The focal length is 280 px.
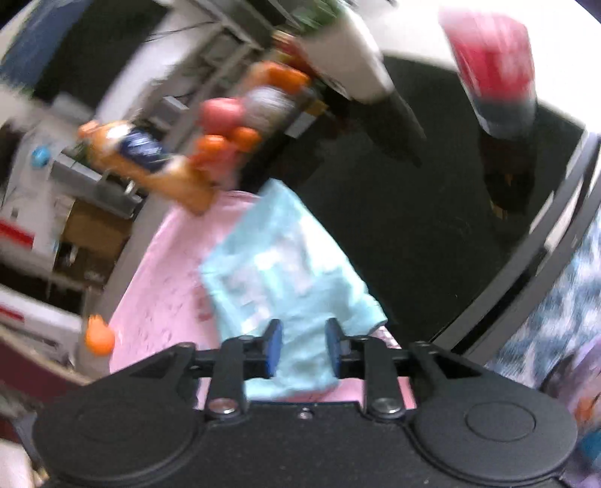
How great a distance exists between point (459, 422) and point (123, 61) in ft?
8.396

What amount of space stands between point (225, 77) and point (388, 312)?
7.786 ft

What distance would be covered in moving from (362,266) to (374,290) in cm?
2.8

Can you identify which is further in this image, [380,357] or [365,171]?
[365,171]

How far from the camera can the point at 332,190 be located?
1.077 feet

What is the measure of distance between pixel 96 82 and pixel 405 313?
255.2 centimetres

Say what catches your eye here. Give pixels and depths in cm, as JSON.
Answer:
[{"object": "shirt", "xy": [286, 270], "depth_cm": 31.0}]

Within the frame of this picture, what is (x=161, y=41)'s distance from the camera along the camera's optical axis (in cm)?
146.3

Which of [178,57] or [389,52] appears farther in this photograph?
[178,57]

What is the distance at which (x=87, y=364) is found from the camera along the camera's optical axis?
7.187 ft

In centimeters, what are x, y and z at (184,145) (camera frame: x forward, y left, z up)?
(201.1, 100.4, 95.5)

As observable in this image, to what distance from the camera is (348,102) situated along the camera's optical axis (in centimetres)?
37.2

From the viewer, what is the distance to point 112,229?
198.4 centimetres

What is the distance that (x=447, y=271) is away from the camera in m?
0.218

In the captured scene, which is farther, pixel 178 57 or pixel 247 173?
pixel 178 57

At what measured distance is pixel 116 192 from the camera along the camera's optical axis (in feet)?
6.345

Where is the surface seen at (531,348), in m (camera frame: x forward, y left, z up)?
(0.172, -0.191, -0.074)

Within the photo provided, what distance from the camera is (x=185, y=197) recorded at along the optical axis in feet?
1.596
